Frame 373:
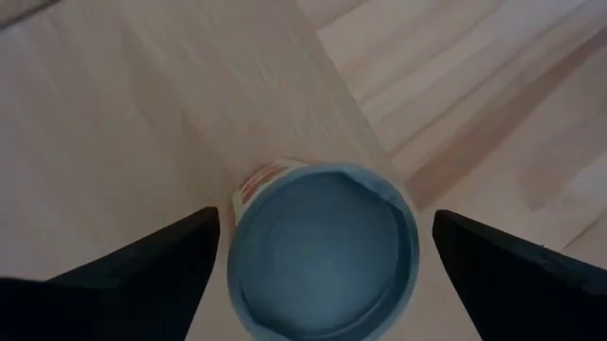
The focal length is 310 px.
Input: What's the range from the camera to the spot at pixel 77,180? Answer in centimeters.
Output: 12.8 centimetres
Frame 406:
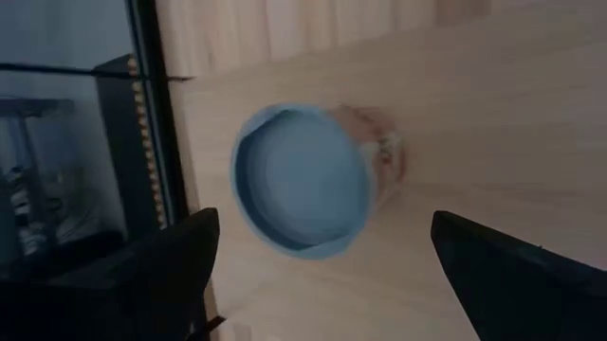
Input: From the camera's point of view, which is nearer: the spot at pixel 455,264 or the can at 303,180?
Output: the spot at pixel 455,264
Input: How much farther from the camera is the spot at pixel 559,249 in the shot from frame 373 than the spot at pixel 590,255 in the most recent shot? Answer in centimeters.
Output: 13.9 centimetres
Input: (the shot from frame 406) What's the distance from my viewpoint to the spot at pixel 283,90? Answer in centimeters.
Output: 18.1 centimetres
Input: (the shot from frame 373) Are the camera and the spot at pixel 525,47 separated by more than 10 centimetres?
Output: yes
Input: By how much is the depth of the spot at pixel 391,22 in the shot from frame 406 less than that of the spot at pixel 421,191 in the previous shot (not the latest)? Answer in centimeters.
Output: 3.9 centimetres
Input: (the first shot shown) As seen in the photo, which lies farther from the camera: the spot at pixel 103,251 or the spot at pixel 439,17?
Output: the spot at pixel 439,17
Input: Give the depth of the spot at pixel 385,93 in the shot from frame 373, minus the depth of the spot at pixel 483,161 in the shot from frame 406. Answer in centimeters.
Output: 7.3 centimetres
